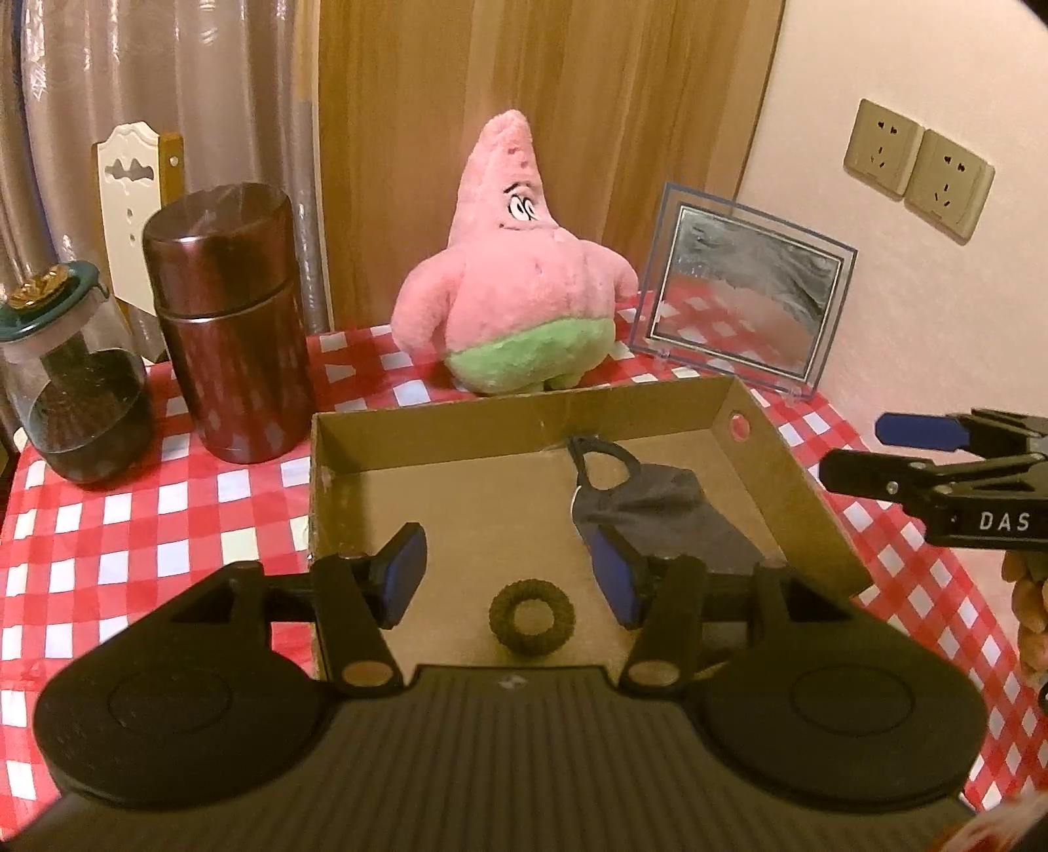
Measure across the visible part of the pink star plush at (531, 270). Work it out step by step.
Physical span ≈ 15.9 cm
Endpoints: (450, 229), (615, 313)
Span in the image = √((615 − 450)² + (313 − 229)²) = 185 px
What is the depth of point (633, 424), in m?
0.397
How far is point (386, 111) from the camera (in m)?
0.351
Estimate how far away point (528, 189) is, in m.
0.397
